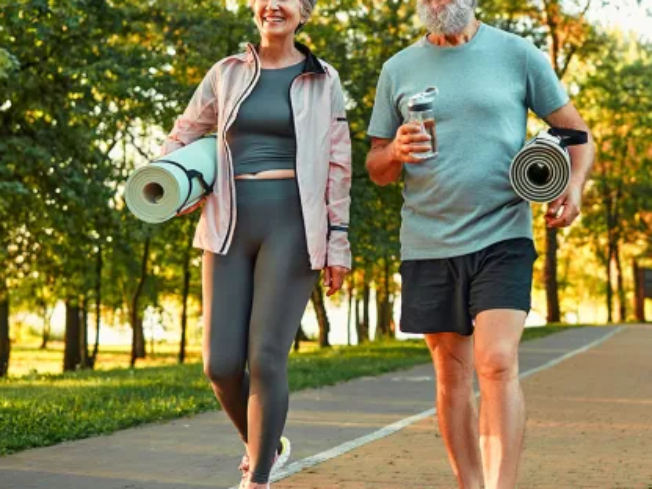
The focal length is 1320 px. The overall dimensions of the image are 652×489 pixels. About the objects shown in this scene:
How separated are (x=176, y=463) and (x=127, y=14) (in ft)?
47.1

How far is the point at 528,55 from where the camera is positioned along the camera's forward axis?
16.7 feet

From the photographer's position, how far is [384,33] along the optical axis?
2735 cm

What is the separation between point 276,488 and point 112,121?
52.8ft

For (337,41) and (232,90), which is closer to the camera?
(232,90)

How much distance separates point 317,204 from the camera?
5262 millimetres

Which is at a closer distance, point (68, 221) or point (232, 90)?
point (232, 90)

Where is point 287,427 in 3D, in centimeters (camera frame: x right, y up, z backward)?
(-29, -139, -1013)

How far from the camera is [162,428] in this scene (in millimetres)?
9851

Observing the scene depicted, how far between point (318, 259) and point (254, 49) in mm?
944

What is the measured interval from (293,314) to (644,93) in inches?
2030

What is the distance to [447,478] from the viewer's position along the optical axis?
24.0 ft

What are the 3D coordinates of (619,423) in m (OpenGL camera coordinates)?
(2.41, -1.47, -10.99)

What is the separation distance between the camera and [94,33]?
20.5m

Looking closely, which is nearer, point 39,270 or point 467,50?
point 467,50

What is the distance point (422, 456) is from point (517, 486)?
1202 mm

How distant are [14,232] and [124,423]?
15856 millimetres

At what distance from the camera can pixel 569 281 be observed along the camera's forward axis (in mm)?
73073

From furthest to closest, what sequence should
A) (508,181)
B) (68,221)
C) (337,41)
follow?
(337,41) → (68,221) → (508,181)

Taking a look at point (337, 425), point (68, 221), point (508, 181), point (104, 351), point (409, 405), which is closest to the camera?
point (508, 181)

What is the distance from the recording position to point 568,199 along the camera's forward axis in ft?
15.9

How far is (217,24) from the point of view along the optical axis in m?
25.2

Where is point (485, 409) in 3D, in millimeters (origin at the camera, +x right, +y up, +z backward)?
(585, -608, -4914)
